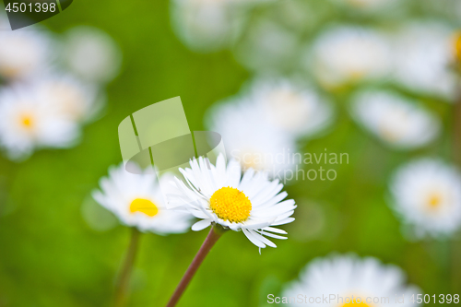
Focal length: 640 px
Say which is nearer to the lens: the yellow flower center located at 230,205 or the green stem located at 126,269.

It looks like the yellow flower center is nearer.

I'd like to know the distance between the green stem located at 126,269 and the yellow flower center located at 230,205.

Estimated: 1.7 in.

